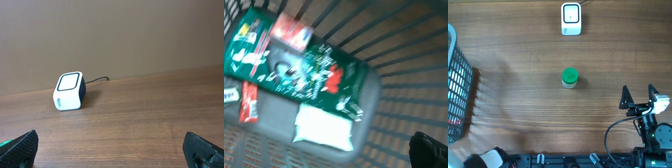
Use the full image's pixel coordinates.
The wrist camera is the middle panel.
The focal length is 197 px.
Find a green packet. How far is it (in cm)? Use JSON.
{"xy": [298, 68], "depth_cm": 40.0}
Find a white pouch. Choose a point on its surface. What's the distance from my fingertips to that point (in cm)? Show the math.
Where the fingertips would meet: at (309, 144), depth ≈ 9.5 cm
White pouch: at (325, 125), depth ≈ 40.9 cm
Forward = object depth - fingertip depth = 40.9 - 9.5 = 31.4 cm
Right of the fingertips ≈ 3.1 cm
Down from the fingertips ≈ 7.2 cm
Total distance = √(forward² + right² + down²) = √(31.4² + 3.1² + 7.2²) = 32.4 cm
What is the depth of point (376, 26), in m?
0.338
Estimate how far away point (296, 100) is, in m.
0.393
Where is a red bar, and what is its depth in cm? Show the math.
Position in the image: (250, 101)
Edge pixels: (248, 82), (248, 122)
Apparent size = 122 - 82 = 40 px
Physical size ≈ 7.4 cm
Depth = focal length × physical size / apparent size = 197 × 7.4 / 40 = 36.4 cm
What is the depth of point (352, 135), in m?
0.433
